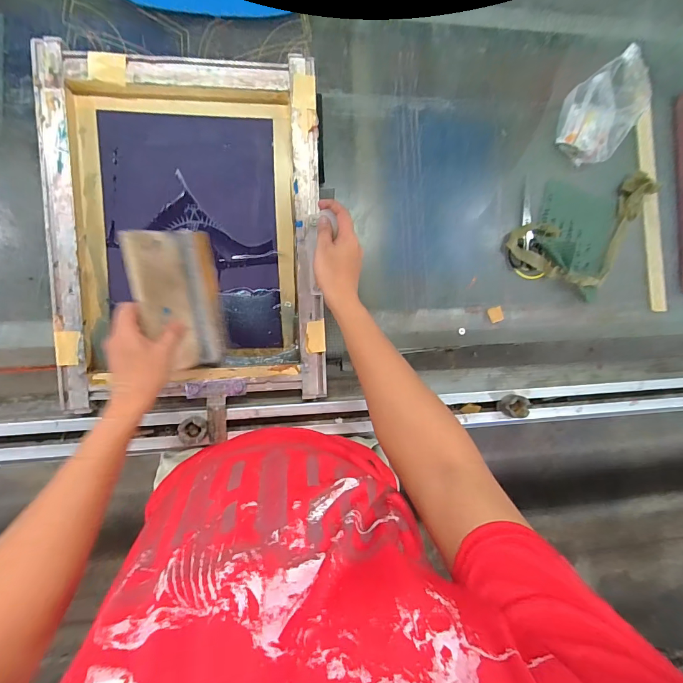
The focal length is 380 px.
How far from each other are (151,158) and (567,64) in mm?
713

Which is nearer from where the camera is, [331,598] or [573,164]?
[331,598]

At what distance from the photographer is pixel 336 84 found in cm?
63.6

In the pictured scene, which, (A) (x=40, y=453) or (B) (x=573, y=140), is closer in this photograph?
(A) (x=40, y=453)

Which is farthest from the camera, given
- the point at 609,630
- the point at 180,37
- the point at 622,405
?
the point at 622,405

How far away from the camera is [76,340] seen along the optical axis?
20.66 inches

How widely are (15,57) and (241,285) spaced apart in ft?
1.521

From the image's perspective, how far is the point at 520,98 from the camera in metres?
0.665

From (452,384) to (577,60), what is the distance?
23.89 inches

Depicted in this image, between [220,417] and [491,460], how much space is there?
125.4cm

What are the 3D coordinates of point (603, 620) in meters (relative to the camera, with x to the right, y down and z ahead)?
(0.149, 0.158, 0.215)

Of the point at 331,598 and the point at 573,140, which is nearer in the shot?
the point at 331,598

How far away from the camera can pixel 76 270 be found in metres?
0.520

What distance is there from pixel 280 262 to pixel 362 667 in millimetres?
497

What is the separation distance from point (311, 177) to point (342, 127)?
13.8 centimetres

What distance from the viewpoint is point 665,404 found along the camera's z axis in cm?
63.3

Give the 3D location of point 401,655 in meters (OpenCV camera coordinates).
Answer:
(0.029, 0.155, 0.187)

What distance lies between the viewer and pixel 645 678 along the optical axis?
181 mm

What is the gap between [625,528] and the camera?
1374mm

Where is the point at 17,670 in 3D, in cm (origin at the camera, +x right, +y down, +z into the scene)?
(-23.8, 24.1, 27.8)

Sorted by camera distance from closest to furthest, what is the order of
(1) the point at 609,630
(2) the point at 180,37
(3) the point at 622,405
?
(1) the point at 609,630, (2) the point at 180,37, (3) the point at 622,405

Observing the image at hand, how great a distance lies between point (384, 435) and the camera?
1.337 ft

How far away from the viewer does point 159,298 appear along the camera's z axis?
0.479 metres
